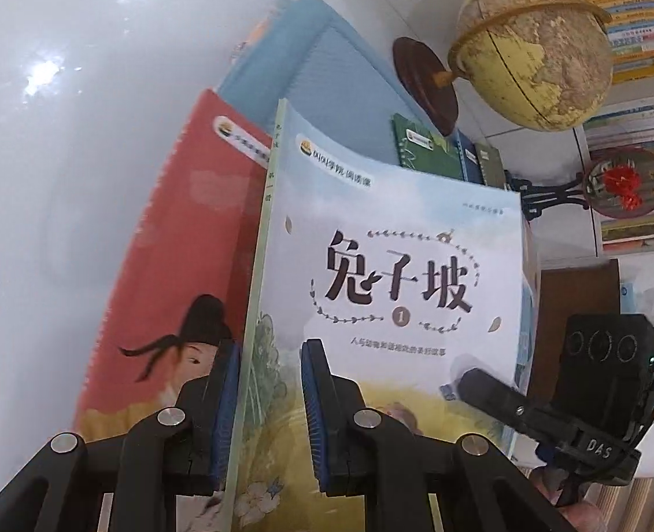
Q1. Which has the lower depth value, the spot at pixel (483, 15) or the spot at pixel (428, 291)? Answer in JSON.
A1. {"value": "spot at pixel (428, 291)"}

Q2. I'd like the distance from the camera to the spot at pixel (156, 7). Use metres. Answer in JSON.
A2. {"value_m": 0.160}

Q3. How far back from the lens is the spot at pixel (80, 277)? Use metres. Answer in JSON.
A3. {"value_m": 0.132}

